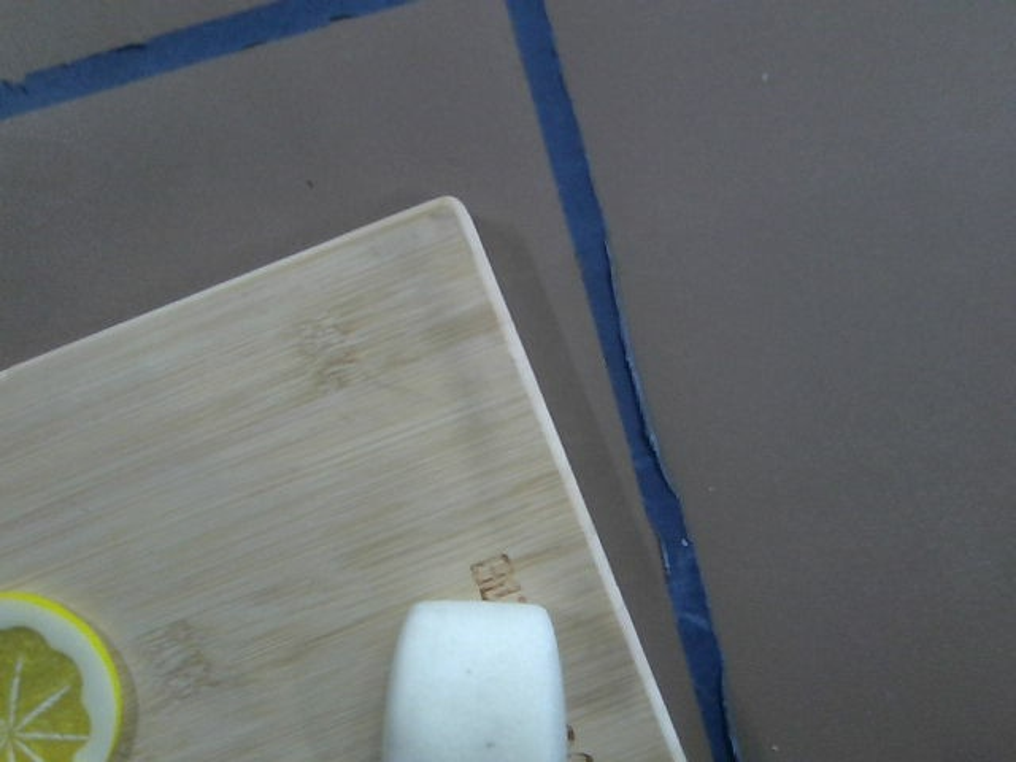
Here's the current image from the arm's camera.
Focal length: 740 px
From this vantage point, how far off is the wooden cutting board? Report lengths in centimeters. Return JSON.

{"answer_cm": 18.3}

